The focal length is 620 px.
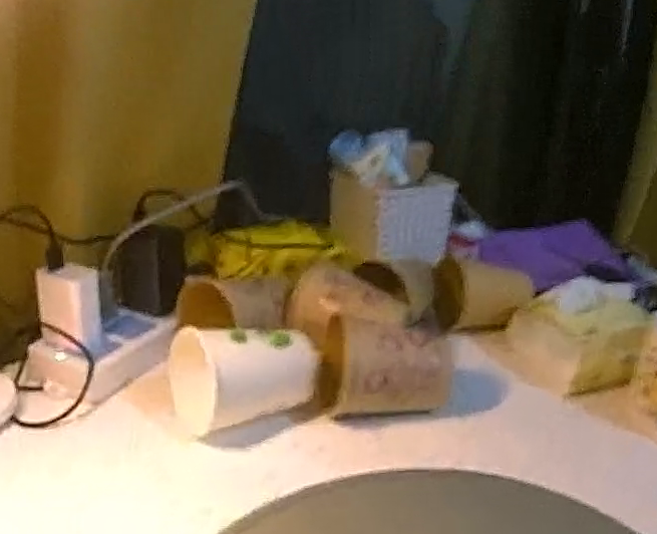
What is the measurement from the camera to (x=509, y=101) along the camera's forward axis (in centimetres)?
123.7

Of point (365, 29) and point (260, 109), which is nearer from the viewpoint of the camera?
point (260, 109)

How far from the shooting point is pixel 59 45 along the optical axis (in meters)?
0.39

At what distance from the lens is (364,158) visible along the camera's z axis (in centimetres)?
59.3

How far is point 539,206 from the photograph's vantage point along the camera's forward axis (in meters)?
1.21

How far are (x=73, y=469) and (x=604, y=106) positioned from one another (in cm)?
112.0

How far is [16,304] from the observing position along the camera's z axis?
424 millimetres

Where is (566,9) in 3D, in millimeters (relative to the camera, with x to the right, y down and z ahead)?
(457, -533, 1085)

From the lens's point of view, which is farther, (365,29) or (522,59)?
(522,59)

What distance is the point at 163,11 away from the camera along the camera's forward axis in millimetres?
431

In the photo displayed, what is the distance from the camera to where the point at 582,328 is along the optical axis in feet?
1.55

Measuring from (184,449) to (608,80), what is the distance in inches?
42.04

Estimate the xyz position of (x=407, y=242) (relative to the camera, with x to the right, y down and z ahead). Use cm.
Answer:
(7.7, -2.5, 60.4)

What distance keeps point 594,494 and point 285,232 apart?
0.36 meters

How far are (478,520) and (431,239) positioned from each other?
0.34 meters

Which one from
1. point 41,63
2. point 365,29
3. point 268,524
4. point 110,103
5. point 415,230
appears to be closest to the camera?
point 268,524

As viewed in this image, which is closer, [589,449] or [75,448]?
[75,448]

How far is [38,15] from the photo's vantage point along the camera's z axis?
38.2 centimetres

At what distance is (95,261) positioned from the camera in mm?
465

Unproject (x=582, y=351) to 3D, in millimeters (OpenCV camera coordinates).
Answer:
(201, 61, 456)

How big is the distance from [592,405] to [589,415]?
1.6cm

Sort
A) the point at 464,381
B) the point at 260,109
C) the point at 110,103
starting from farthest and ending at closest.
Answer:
1. the point at 260,109
2. the point at 464,381
3. the point at 110,103
